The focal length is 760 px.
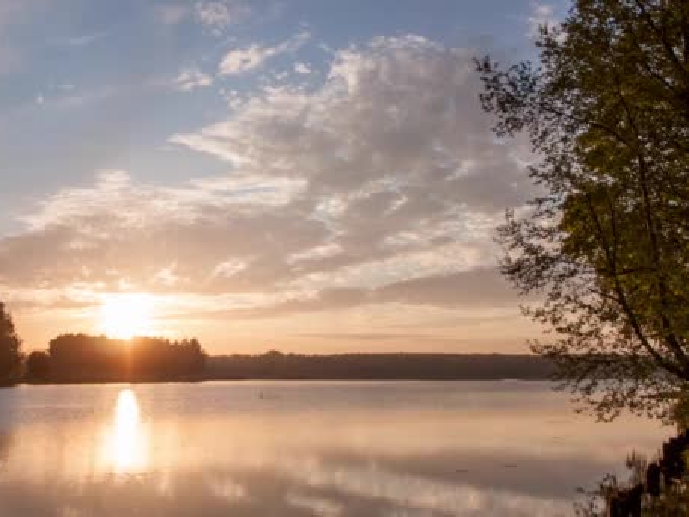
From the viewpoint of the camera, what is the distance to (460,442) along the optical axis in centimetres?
6687

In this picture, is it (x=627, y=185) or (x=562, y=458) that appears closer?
(x=627, y=185)

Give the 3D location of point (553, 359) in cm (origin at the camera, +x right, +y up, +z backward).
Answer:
(603, -290, -2219)

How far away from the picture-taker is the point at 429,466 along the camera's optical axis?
1999 inches

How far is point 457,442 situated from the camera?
66.9 metres

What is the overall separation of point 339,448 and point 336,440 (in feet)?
21.9

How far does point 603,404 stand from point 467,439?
5004 cm

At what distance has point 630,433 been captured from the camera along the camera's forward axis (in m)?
77.0

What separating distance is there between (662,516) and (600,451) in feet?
111

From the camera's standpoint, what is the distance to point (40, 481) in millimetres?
44020

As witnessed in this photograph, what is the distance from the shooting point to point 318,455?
57.7 meters

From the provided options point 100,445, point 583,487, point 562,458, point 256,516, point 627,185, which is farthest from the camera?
point 100,445

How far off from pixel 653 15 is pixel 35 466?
1807 inches

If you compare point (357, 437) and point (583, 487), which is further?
point (357, 437)

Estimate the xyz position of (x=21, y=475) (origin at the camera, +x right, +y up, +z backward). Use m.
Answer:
(-19.96, -13.42, -46.65)

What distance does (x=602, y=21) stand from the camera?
76.6 ft

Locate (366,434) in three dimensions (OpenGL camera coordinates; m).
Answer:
(2.15, -17.42, -75.53)

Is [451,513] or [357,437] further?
[357,437]

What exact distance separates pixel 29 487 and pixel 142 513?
11.7 meters

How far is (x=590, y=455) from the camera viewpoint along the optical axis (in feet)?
186

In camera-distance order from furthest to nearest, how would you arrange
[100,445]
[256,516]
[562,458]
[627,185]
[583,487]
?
[100,445] > [562,458] > [583,487] > [256,516] > [627,185]

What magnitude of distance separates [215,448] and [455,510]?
32.4 metres

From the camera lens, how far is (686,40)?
23361mm
